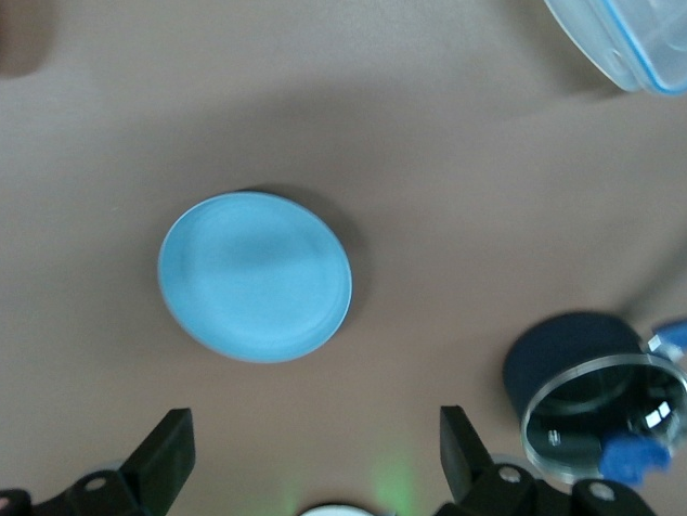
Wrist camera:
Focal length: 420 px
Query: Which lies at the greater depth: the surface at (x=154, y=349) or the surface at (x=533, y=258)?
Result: surface at (x=154, y=349)
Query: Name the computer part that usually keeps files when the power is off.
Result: The storage drive, such as an SSD
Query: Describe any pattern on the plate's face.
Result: None, it's plain
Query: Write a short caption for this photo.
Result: A robot gripper reaches over a pale surface with a blue plate, a dark container and part of a clear tub.
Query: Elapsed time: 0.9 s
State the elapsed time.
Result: 0.9 s
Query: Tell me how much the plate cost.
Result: The photo doesn't show what the plate cost, so I can't tell.
